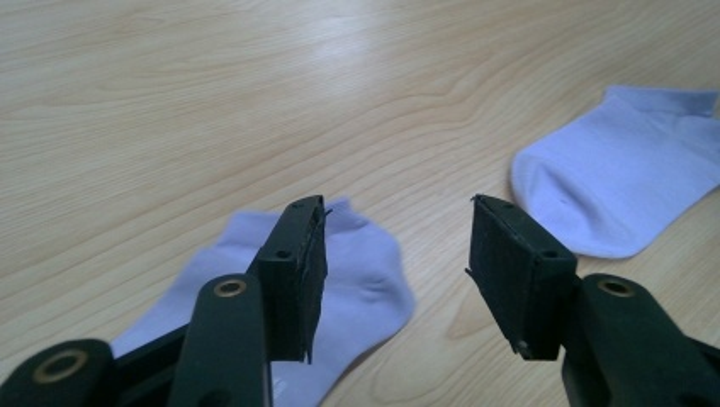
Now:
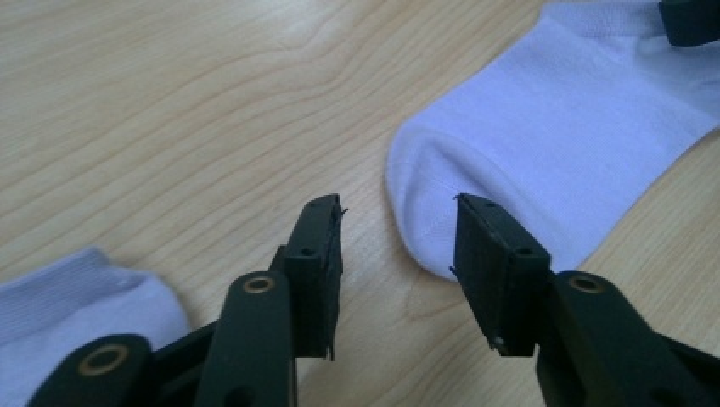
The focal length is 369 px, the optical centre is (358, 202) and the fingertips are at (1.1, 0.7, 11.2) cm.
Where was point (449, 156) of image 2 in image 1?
[552, 175]
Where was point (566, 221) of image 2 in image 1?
[629, 225]
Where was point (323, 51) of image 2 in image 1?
[459, 99]
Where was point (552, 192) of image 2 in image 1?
[619, 206]
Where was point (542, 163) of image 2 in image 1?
[611, 187]
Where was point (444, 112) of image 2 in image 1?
[544, 148]
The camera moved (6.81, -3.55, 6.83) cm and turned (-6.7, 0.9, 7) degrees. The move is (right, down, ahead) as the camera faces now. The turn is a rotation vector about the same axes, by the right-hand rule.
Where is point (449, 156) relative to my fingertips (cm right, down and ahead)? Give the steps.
Match in image 1: (552, 175)
Lens distortion: small
With the camera's turn undone = (552, 175) rotated by (6.7, -0.9, -7) degrees = (541, 108)
Parallax in x = 541 - 449 = 92 px
Pixels from centre = 541 - 358 = 183 px
Depth = (focal length * move right - pixels from centre * move ahead) / parallax = (369 * 6.81 - 183 * 6.83) / 92 = (2512.89 - 1249.89) / 92 = 1263 / 92 = 13.7 cm
Right of the camera = (x - centre x) * depth / focal length = (449 - 358) * 13.7 / 369 = 3.4 cm
Down from the camera = (y - centre y) * depth / focal length = (156 - 202) * 13.7 / 369 = -1.7 cm
Offset = (right, down, depth) - fingertips = (3.4, -1.7, 13.7) - (1.1, 0.7, 11.2) = (2.3, -2.4, 2.5) cm
If I closed now, would that point be between the fingertips? no
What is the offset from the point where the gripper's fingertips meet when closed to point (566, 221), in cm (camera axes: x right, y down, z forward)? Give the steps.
Match in image 1: (629, 225)
Lens distortion: small
With the camera's turn undone = (629, 225) rotated by (6.7, -0.9, -7) degrees = (620, 149)
Parallax in y = 149 - 221 = -72 px
Pixels from centre = 149 - 202 = -53 px
Depth = (focal length * move down - pixels from centre * move ahead) / parallax = (369 * (-3.55) - (-53) * 6.83) / (-72) = (-1309.95 - (-361.99)) / (-72) = -947.96 / (-72) = 13.2 cm
Right of the camera = (x - centre x) * depth / focal length = (566 - 358) * 13.2 / 369 = 7.4 cm
Down from the camera = (y - centre y) * depth / focal length = (221 - 202) * 13.2 / 369 = 0.7 cm
Offset = (right, down, depth) - fingertips = (7.4, 0.7, 13.2) - (1.1, 0.7, 11.2) = (6.3, 0.0, 2.0) cm
If I closed now, would that point be between the fingertips? no
